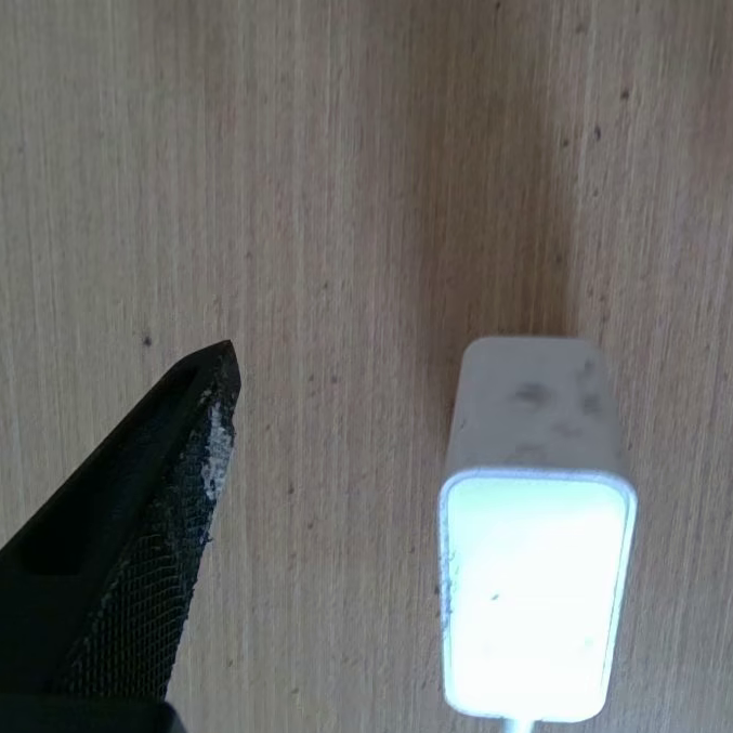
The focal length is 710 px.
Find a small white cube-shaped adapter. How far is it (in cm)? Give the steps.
Position in the image: (539, 501)
Opposite edges: (440, 525), (633, 533)
Size in the image = sqrt((633 - 440)**2 + (533 - 525)**2) = 193 px
True size ~ 2.7 cm
Distance from the camera = focal length * true size / size in the image = 710 * 2.7 / 193 = 9.9 cm
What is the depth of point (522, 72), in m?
0.14
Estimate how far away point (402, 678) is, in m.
0.17
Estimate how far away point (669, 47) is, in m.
0.14
